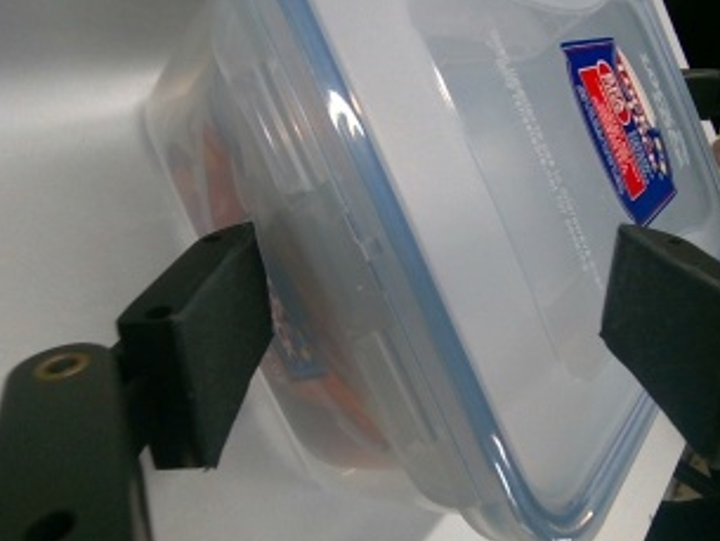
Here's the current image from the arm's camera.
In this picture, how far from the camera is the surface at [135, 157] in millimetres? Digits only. 124
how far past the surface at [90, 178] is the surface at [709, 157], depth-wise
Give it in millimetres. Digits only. 69
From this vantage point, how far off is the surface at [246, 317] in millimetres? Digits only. 84
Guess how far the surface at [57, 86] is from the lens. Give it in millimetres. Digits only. 118
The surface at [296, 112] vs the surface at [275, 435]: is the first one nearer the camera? Yes.
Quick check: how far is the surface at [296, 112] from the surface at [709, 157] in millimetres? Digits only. 185
